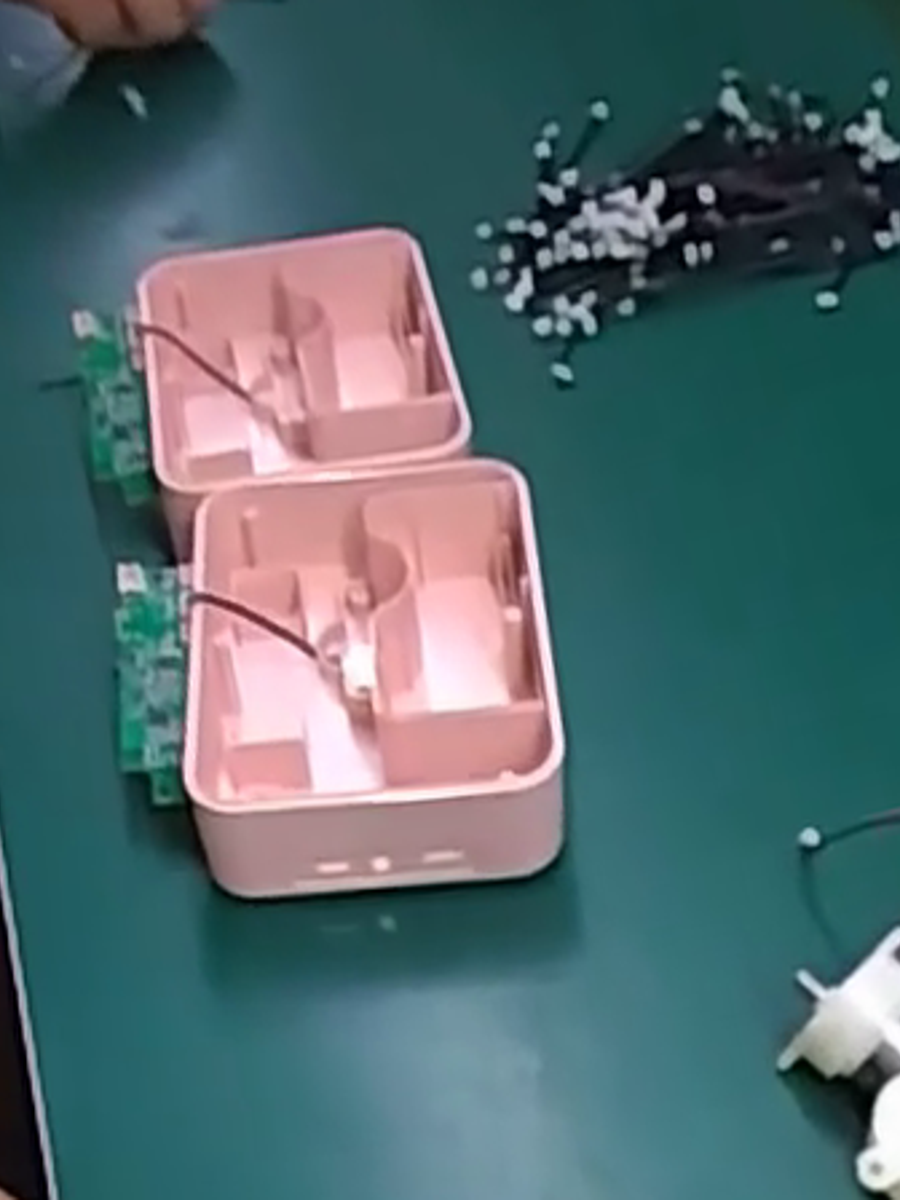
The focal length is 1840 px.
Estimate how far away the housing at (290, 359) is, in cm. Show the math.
Edges: (145, 382), (447, 337)
Actual size ≈ 10.4 cm
Size in the image = √((447 - 145)² + (382 - 337)²) = 305 px
Distance from the camera = focal length × actual size / size in the image = 1840 × 10.4 / 305 = 62.7 cm
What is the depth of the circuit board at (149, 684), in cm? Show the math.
Edges: (152, 565), (151, 804)
Actual size ≈ 6.8 cm
Size in the image = √((152 - 151)² + (804 - 565)²) = 239 px
Distance from the camera = focal length × actual size / size in the image = 1840 × 6.8 / 239 = 52.4 cm
